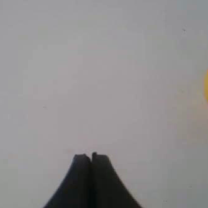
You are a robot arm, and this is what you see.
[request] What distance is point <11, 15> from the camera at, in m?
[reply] 0.489 m.
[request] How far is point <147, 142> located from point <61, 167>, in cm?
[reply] 7.9 cm.
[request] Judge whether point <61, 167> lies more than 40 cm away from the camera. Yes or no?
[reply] No.
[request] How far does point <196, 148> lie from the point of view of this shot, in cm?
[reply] 26.9 cm.
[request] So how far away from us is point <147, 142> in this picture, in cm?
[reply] 27.8 cm.
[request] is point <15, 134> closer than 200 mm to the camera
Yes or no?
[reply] No.
